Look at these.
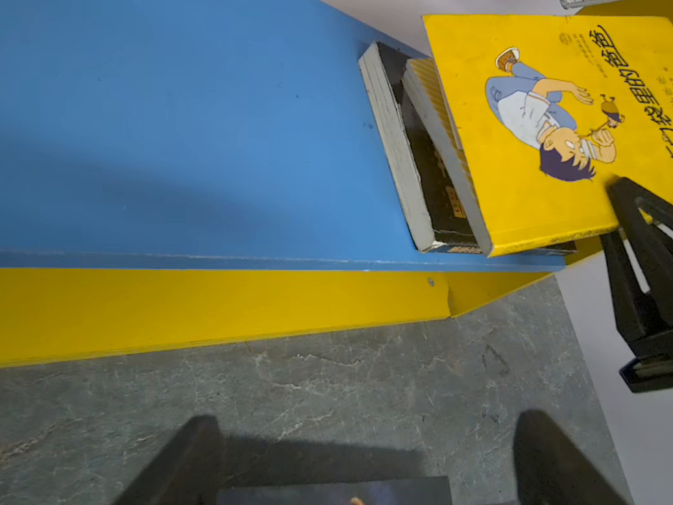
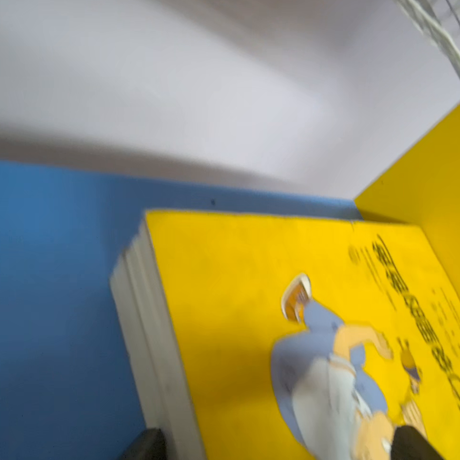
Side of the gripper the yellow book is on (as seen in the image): right
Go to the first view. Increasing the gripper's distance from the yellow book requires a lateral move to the left.
